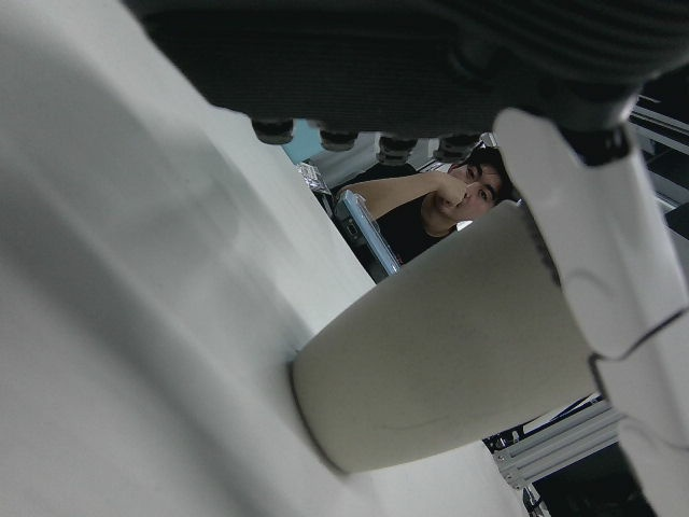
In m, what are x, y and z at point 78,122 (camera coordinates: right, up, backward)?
(-0.082, 0.041, -0.151)

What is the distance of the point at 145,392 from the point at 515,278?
0.110 metres

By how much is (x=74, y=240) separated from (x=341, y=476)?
0.430 ft

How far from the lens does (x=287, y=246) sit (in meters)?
0.304

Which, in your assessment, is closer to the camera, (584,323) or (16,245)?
(584,323)

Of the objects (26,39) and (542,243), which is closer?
(542,243)

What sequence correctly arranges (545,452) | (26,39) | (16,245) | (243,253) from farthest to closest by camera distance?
(545,452) > (243,253) > (26,39) > (16,245)

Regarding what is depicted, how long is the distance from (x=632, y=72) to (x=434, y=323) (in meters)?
0.112

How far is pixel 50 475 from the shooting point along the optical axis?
0.081 meters

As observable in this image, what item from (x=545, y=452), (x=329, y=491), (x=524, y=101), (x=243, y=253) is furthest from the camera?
(x=545, y=452)

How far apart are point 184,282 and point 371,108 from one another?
0.098 m

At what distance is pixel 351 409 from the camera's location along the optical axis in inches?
6.92

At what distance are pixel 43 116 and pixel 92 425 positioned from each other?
88 millimetres

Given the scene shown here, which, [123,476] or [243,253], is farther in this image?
[243,253]

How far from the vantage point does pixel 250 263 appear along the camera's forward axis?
0.226m

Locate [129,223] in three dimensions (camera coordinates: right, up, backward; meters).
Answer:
(-0.064, 0.010, -0.148)

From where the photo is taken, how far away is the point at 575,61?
0.061 m

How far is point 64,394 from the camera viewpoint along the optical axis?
9.3cm

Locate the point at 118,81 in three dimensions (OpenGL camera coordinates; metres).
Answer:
(-0.090, 0.070, -0.198)

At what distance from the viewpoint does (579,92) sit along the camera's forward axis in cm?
6.7

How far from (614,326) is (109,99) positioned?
17.7 centimetres

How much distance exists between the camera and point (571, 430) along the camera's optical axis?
737 mm

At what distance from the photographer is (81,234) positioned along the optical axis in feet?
0.404
